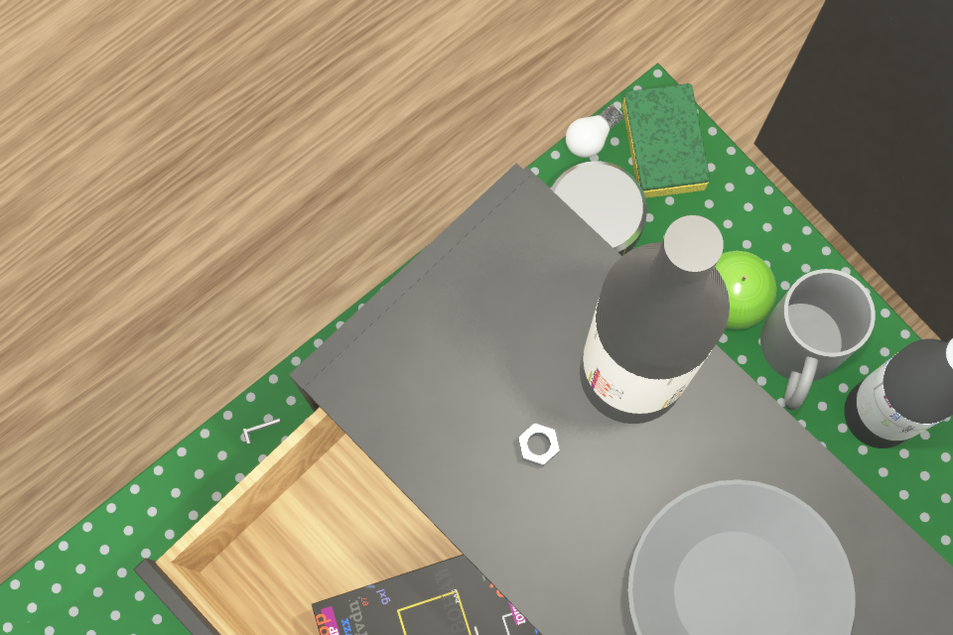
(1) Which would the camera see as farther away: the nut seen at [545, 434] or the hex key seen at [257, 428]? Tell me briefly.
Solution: That's the hex key.
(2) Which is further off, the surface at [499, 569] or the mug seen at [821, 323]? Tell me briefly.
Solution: The mug seen at [821, 323], it's more distant.
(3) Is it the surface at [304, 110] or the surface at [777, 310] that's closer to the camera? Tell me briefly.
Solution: The surface at [777, 310] is nearer the lens.
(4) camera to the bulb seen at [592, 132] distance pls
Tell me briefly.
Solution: The depth is 45.4 inches.
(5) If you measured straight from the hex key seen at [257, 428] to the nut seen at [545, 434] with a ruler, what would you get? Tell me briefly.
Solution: It's about 11.4 inches.
